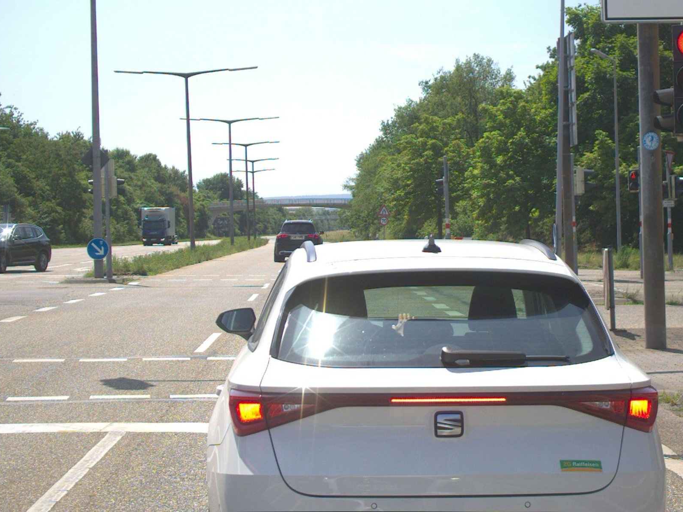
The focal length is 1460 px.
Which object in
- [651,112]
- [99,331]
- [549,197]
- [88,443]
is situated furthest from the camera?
[549,197]

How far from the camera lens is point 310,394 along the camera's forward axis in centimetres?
483

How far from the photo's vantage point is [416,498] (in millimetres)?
4715

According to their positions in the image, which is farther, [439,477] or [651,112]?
[651,112]

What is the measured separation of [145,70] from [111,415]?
196 feet

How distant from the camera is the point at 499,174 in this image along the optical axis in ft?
211

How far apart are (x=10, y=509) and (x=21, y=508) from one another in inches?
2.2

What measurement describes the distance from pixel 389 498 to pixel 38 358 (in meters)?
12.5

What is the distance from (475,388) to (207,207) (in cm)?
6620

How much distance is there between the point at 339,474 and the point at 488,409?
0.53 m

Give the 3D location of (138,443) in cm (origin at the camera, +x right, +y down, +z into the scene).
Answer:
(-141, 129, 1018)

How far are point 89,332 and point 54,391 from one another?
23.6 ft

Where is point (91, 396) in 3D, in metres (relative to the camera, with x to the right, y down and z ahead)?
(-2.21, 1.24, 12.94)

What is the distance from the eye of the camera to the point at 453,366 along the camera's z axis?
4.81m

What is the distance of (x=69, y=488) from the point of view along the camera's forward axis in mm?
8492

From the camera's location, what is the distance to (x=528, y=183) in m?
63.3

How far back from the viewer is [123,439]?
10388 mm

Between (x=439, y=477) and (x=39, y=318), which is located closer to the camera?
(x=439, y=477)

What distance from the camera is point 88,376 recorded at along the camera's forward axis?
14.7m

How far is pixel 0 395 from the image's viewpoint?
13.1m

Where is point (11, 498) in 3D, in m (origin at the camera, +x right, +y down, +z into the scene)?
(-1.83, 1.34, 8.15)

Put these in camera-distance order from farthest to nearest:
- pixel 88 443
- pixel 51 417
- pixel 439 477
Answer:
pixel 51 417, pixel 88 443, pixel 439 477

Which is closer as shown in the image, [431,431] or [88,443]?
[431,431]
